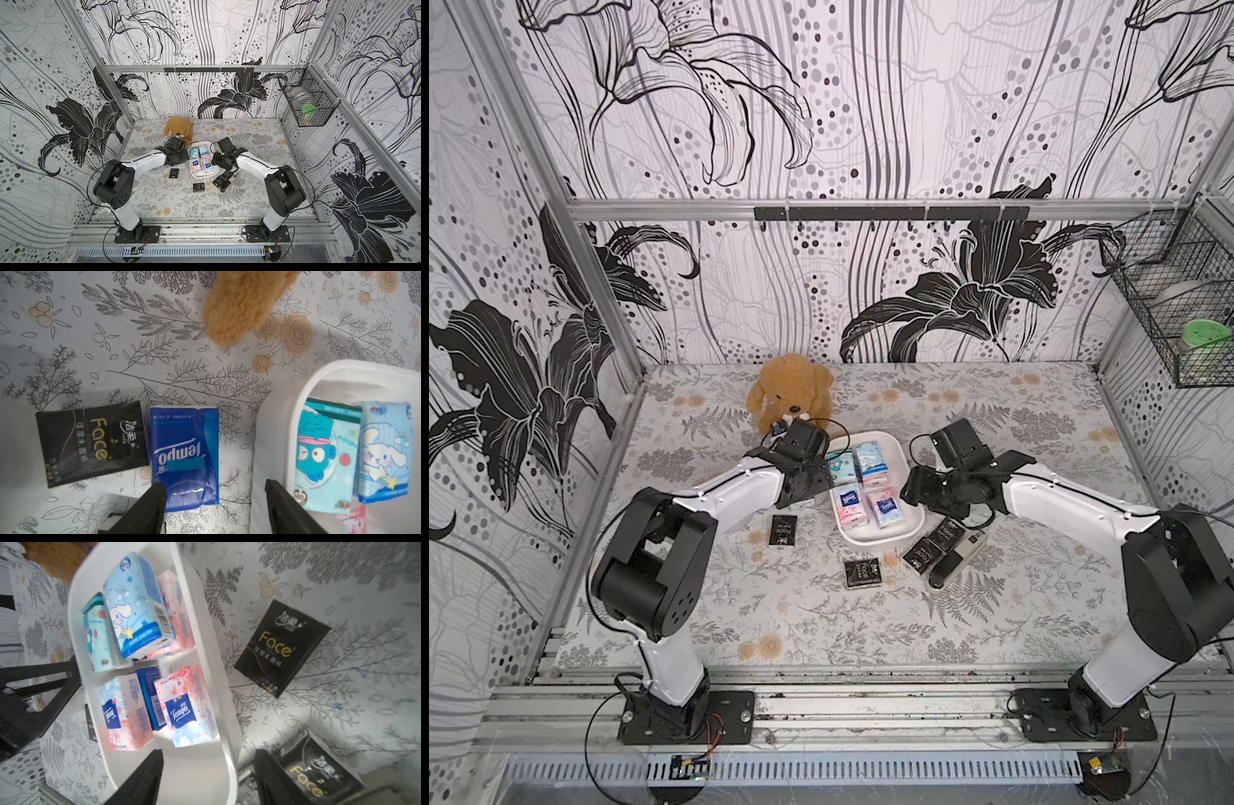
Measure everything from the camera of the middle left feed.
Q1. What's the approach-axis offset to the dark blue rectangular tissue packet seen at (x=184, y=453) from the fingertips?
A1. About 0.020 metres, forward only.

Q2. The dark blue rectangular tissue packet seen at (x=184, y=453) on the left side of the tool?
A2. Yes.

